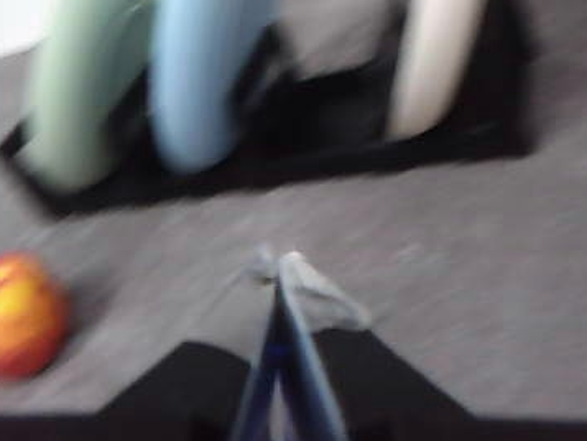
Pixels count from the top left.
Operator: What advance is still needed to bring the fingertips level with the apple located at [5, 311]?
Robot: 10.1 in
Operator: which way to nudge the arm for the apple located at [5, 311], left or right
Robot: left
